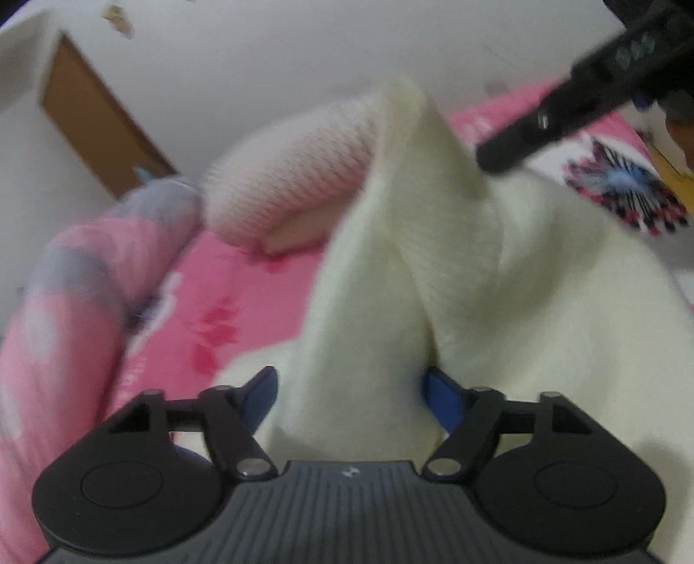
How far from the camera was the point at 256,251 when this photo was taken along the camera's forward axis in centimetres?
47.3

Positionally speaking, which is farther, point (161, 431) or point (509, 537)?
point (161, 431)

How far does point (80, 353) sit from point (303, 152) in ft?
1.674

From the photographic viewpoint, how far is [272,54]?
98.9 cm

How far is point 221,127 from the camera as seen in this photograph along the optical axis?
1329 millimetres

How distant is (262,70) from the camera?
3.467 ft

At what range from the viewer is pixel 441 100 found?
100.6cm

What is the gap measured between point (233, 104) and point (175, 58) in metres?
0.413

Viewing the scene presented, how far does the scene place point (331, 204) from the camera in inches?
13.82

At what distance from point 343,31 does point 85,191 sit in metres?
2.160

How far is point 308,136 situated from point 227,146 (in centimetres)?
140.3

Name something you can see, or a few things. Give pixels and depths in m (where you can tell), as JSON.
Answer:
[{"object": "pink floral bedspread", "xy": [226, 304], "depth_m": 0.415}, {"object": "cream garment", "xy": [499, 304]}]

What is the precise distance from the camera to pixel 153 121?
135.0cm

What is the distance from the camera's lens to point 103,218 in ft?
2.040

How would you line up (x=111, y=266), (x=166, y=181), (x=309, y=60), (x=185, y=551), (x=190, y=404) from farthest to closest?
(x=309, y=60) → (x=166, y=181) → (x=111, y=266) → (x=190, y=404) → (x=185, y=551)

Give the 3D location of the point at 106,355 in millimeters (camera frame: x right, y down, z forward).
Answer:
(-467, 110, 482)

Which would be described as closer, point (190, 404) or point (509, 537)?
point (509, 537)

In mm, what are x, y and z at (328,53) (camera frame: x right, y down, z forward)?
(-82, -917, 954)
